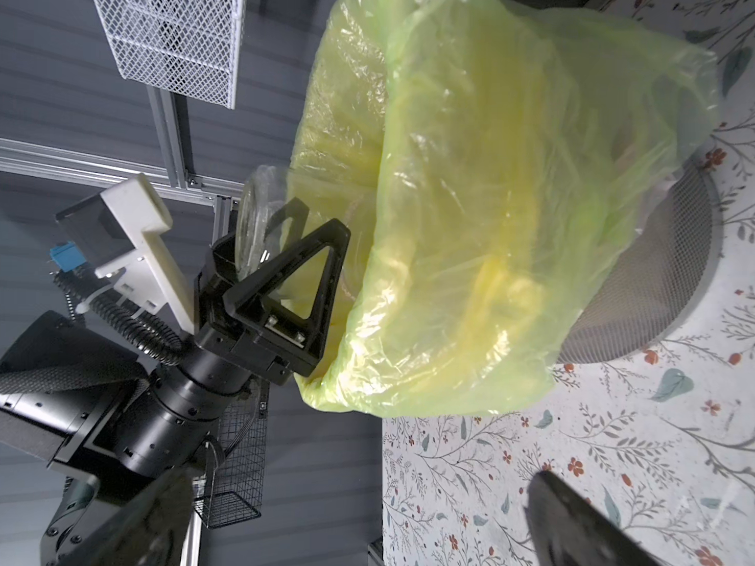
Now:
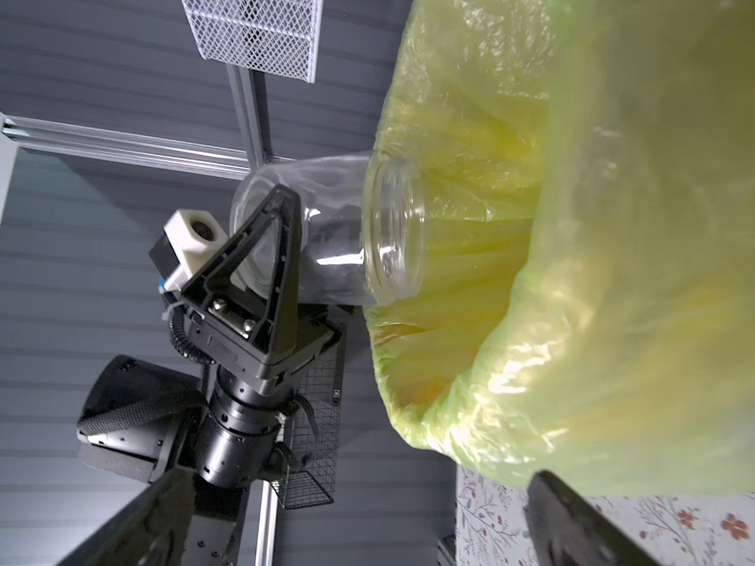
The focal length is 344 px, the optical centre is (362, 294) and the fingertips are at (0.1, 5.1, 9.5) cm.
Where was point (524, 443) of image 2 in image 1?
[384, 374]
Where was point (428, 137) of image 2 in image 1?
[334, 162]
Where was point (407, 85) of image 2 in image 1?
[315, 118]
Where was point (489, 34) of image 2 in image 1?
[373, 86]
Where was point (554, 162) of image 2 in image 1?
[382, 178]
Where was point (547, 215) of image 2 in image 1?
[379, 209]
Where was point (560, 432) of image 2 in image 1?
[404, 360]
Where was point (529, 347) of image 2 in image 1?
[376, 296]
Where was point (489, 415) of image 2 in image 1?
[361, 357]
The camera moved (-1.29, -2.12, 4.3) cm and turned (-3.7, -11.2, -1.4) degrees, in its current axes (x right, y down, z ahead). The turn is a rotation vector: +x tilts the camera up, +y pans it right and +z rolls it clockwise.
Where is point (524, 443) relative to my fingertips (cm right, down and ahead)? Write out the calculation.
Same point in image 1: (384, 374)
Lens distortion: small
Without the rotation = (384, 374) rotated by (3.7, 11.2, 1.4) degrees = (451, 354)
Shift in y = 354 − 443 = -89 px
Pixels from centre = 354 − 294 = 60 px
Depth = (focal length × move down − pixels from centre × move ahead) ÷ shift = (344 × (-2.12) − 60 × 4.3) ÷ (-89) = (-729.28 − 258) ÷ (-89) = -987.28 ÷ (-89) = 11.1 cm
Right of the camera ≈ 5.3 cm
Down from the camera ≈ 4.5 cm
Offset = (right, down, depth) − fingertips = (5.3, 4.5, 11.1) − (0.1, 5.1, 9.5) = (5.2, -0.6, 1.6) cm
Between the fingers? no
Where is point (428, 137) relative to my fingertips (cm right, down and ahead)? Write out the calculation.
Same point in image 1: (334, 162)
Lens distortion: small
Without the rotation = (334, 162) rotated by (3.7, 11.2, 1.4) degrees = (405, 135)
Shift in x = 405 − 428 = -23 px
Pixels from centre = 405 − 362 = 43 px
Depth = (focal length × move right − pixels from centre × move ahead) ÷ shift = (344 × (-1.29) − 43 × 4.3) ÷ (-23) = (-443.76 − 184.9) ÷ (-23) = -628.66 ÷ (-23) = 27.3 cm
Right of the camera ≈ 5.3 cm
Down from the camera ≈ -11.7 cm
Offset = (right, down, depth) − fingertips = (5.3, -11.7, 27.3) − (0.1, 5.1, 9.5) = (5.2, -16.8, 17.8) cm
Between the fingers? no
